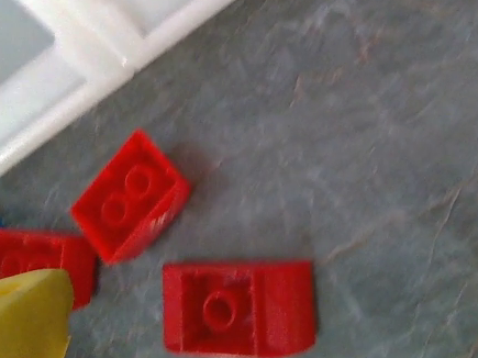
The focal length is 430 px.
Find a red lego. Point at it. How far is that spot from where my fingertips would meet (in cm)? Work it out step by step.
Where the fingertips would meet: at (289, 290), depth ≈ 9.3 cm
Red lego: at (229, 311), depth ≈ 16.0 cm
Forward = object depth − fingertip depth = 16.0 − 9.3 = 6.7 cm
Right of the fingertips ≈ -2.2 cm
Down from the fingertips ≈ 3.3 cm
Distance = √(forward² + right² + down²) = √(6.7² + (-2.2)² + 3.3²) = 7.8 cm
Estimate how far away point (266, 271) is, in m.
0.16
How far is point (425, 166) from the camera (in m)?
0.16
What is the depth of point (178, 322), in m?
0.16
